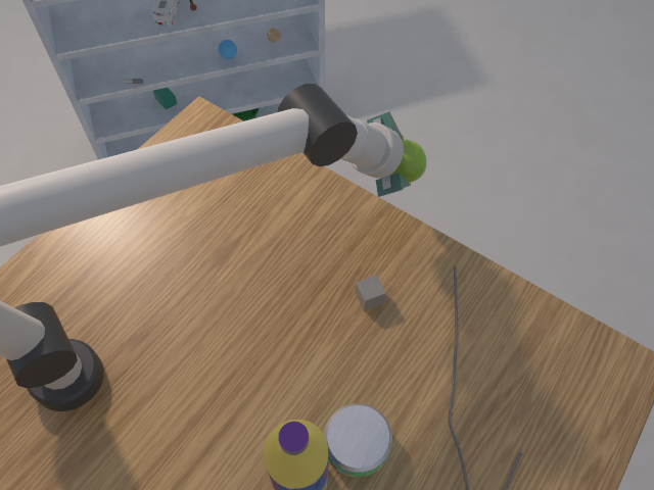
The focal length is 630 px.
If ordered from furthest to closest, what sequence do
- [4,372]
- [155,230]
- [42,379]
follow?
[155,230]
[4,372]
[42,379]

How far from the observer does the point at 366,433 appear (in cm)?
77.5

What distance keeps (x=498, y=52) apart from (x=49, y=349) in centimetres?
222.1

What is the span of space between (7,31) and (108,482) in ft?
7.554

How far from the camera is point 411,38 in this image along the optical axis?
2532 millimetres

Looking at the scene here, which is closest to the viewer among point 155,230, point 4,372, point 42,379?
point 42,379

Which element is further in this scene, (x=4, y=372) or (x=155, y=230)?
(x=155, y=230)

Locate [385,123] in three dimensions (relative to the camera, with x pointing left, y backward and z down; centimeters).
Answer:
(-8.4, -88.6, -17.3)

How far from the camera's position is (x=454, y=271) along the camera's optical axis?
93.5 centimetres

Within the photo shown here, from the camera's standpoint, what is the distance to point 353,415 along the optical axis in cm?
78.7

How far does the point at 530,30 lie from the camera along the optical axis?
8.419 ft

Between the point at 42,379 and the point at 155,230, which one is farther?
the point at 155,230

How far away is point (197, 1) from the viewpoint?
1835 millimetres

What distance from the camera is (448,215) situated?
2.067 metres

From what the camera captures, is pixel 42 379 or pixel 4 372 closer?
pixel 42 379

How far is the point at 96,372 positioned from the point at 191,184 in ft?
1.044

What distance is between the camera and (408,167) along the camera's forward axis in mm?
897

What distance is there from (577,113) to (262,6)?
1.246m

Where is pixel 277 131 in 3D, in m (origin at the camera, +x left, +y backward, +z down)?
(0.054, -0.699, -0.126)

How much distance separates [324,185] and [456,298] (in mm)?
285

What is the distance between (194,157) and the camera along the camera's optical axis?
2.131 feet

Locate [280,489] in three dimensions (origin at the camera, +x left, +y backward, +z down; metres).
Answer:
(0.051, -0.695, 0.269)
